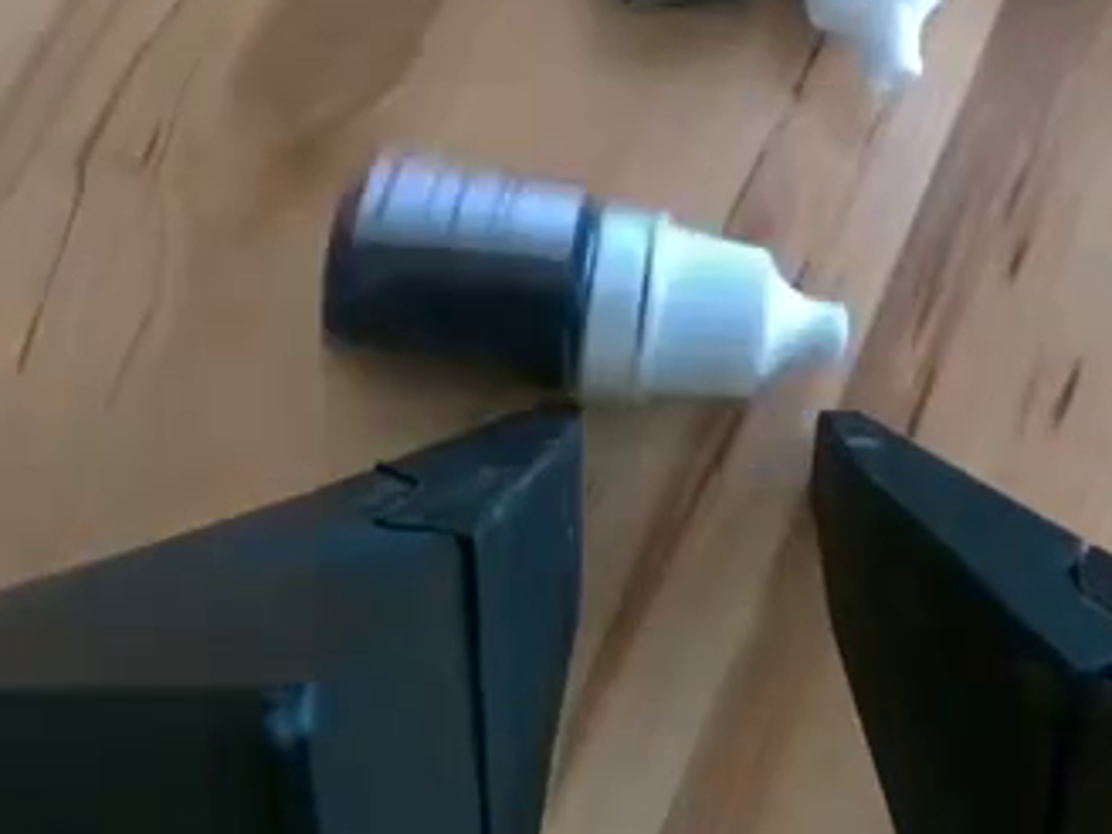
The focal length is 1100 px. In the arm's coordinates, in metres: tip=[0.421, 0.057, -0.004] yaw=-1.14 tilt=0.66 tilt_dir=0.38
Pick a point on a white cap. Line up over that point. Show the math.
White cap: pixel (703, 313)
Where the gripper would land: (712, 448)
Gap right in the image ≈ -0.003 m
Gap up in the image ≈ 0.011 m
Image right, in the arm's axes = (cos(yaw), sin(yaw)) = (cos(-1.14), sin(-1.14)) = (0.418, -0.909)
Image up, in the arm's axes = (-sin(yaw), cos(yaw)) = (0.909, 0.418)
Move = gap right × image right + gap up × image up = -0.003 × (0.418, -0.909) + 0.011 × (0.909, 0.418) = (0.009, 0.007) m
New position = tip + move = (0.421, 0.057) + (0.009, 0.007) = (0.430, 0.064) m
Distance to move = √(0.009² + 0.007²) = 0.011 m
Already lined up (within 0.02 m)? 0.011 < 0.02, so yes
